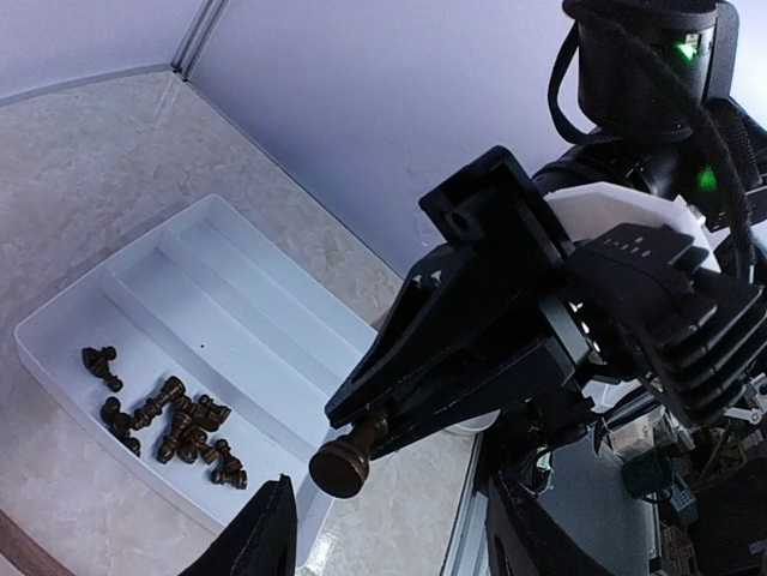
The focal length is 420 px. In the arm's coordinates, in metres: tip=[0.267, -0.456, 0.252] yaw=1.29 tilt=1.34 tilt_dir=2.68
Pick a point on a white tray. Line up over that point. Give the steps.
White tray: at (200, 303)
Where the gripper would land: (183, 571)
Gap right in the image: about -0.044 m (measured in the arm's xy plane; from this camera angle, the point appears right of the landing spot)
Gap up in the image: about 0.234 m
Image right, in the arm's axes = (cos(yaw), sin(yaw)) = (cos(1.29), sin(1.29)) = (0.277, 0.961)
Image up, in the arm's axes = (-sin(yaw), cos(yaw)) = (-0.961, 0.277)
Move = gap right * image right + gap up * image up = -0.044 * (0.277, 0.961) + 0.234 * (-0.961, 0.277) = (-0.237, 0.023) m
New position = tip + move = (0.267, -0.456) + (-0.237, 0.023) = (0.030, -0.433) m
Length of the move = sqrt((-0.237)^2 + 0.023^2) = 0.238 m
Lined up before the move (within 0.02 m)? 0.238 >= 0.02, so no
